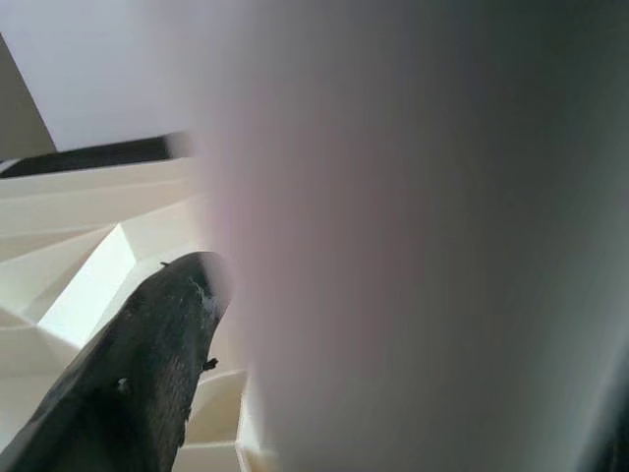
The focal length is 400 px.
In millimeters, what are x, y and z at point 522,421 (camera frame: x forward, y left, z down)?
(79, -41, 38)

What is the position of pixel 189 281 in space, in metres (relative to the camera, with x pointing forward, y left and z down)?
(0.085, 0.027, 0.011)

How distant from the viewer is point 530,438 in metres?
0.081

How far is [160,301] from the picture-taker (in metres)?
0.074

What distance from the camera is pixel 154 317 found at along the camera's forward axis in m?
0.069

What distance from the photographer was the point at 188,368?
76 mm

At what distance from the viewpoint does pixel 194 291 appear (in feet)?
0.271

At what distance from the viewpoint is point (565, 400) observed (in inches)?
3.14

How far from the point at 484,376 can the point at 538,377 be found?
1.5 centimetres

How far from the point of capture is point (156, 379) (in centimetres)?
6.3

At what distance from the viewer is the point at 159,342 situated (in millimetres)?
65

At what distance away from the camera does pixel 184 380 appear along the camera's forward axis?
0.072m

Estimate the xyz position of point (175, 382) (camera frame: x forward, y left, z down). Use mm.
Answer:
(67, 23, 25)
